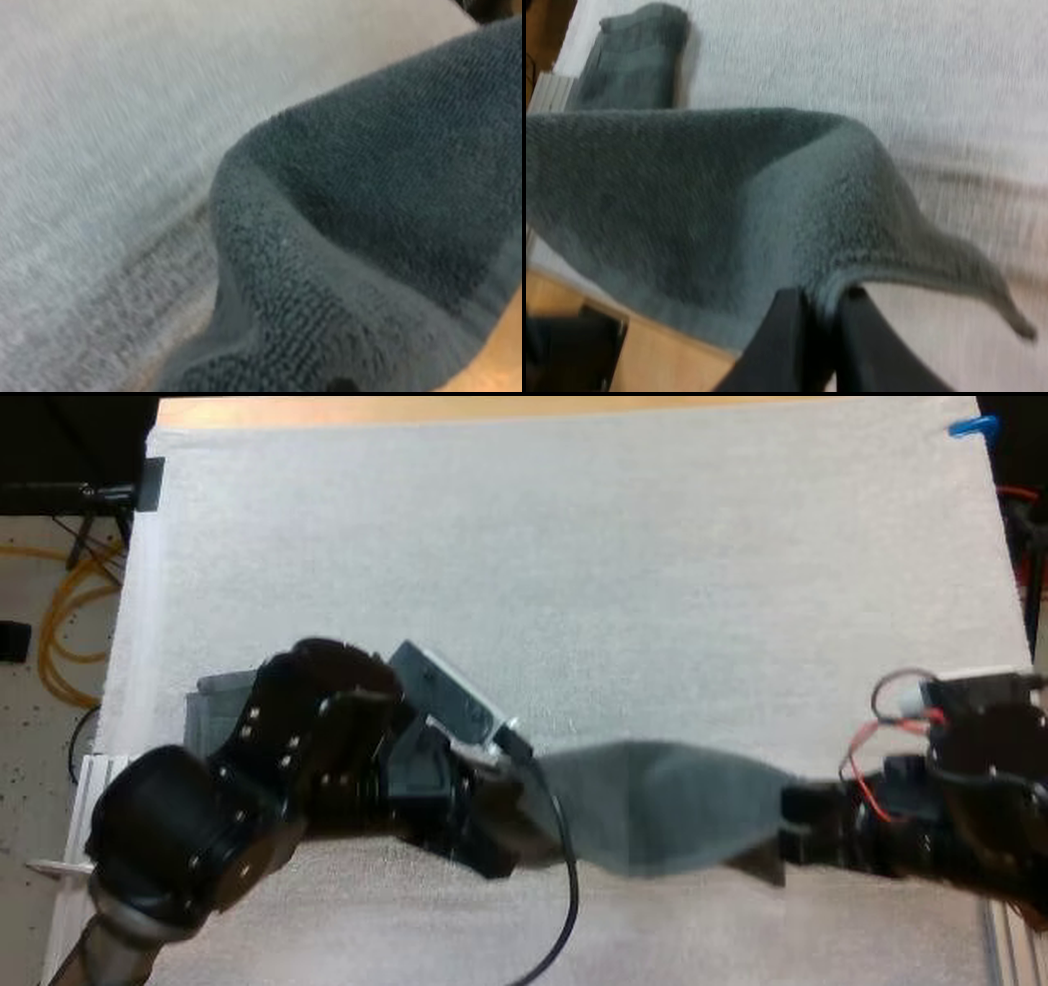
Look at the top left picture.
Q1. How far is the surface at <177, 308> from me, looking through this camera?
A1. 40.2 cm

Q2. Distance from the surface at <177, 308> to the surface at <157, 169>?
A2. 9.9 cm

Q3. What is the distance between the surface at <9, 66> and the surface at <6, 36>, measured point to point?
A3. 2.1 cm

